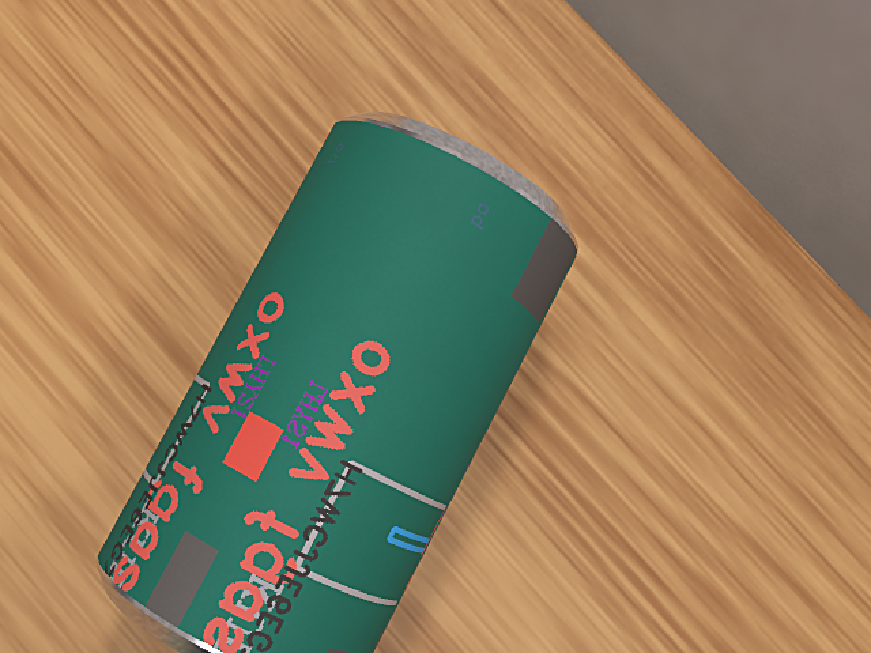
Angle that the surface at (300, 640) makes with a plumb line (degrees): 56
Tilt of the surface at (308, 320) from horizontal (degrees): 20
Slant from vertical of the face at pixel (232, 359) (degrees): 44
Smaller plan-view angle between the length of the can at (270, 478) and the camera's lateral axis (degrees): 63
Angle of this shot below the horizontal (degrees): 83
